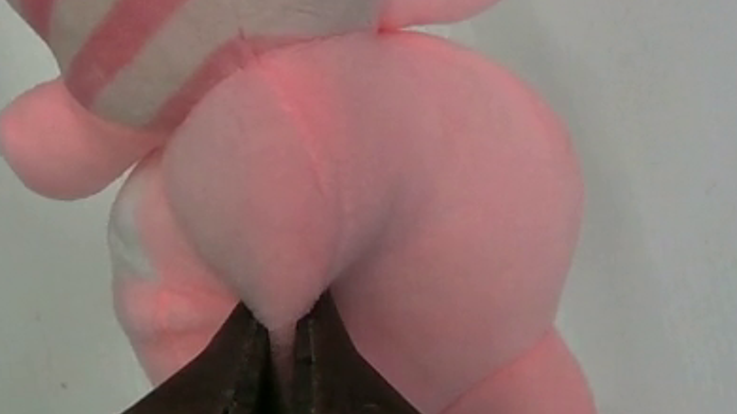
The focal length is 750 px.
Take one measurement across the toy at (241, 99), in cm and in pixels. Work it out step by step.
Real size ≈ 10.2 cm
Edges: (2, 154), (464, 49)
Apparent size = √((464 - 2)² + (154 - 49)²) = 474 px
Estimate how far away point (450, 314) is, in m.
0.15
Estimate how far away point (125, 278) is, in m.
0.16
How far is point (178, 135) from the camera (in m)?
0.14
